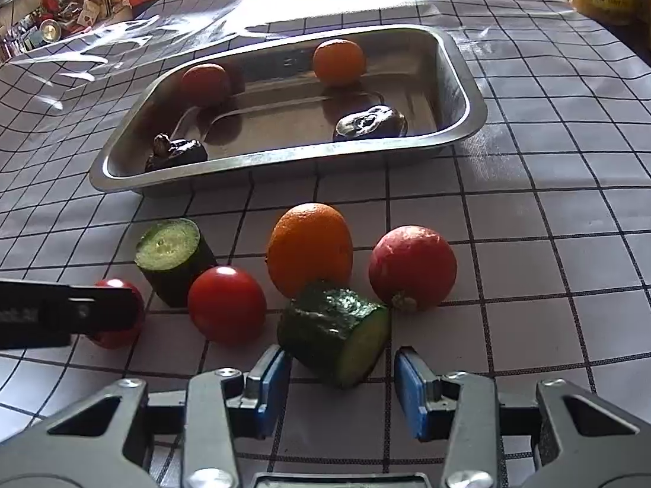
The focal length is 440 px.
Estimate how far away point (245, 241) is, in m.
0.23
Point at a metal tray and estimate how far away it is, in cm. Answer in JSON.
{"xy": [277, 129], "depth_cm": 31.1}
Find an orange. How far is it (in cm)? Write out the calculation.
Pixel: (309, 244)
Edge pixels: (266, 258), (351, 239)
Apparent size = √((351 − 266)² + (258 − 239)²) = 87 px
Real size ≈ 3.6 cm
Distance from the camera = focal length × real size / apparent size = 440 × 3.6 / 87 = 18.2 cm
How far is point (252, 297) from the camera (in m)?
0.18
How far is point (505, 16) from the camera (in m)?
0.41
